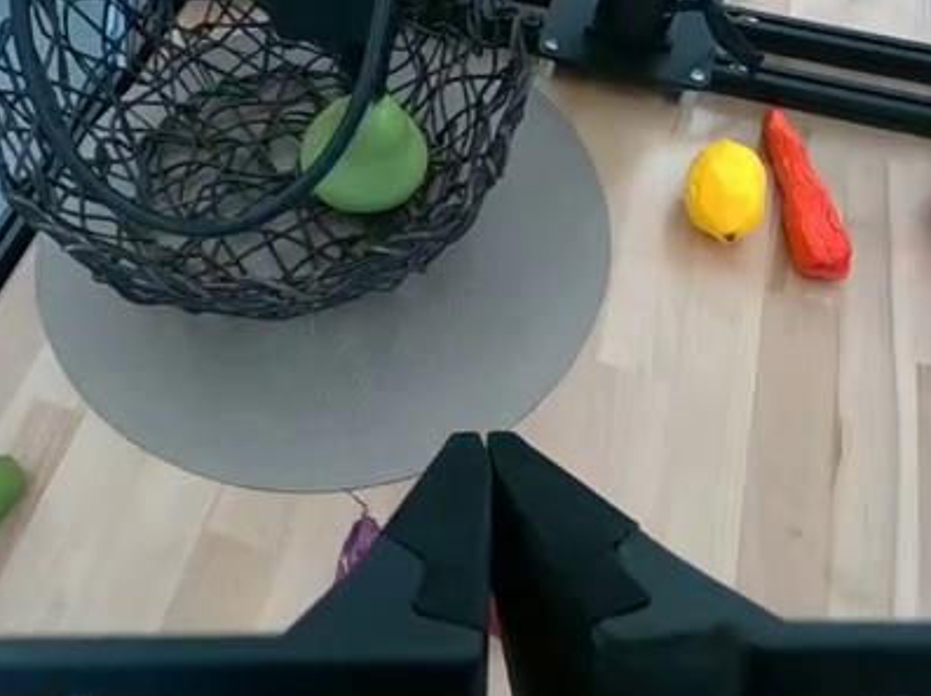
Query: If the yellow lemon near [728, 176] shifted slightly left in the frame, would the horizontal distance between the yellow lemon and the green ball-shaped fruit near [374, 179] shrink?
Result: yes
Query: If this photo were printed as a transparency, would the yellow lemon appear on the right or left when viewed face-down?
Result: left
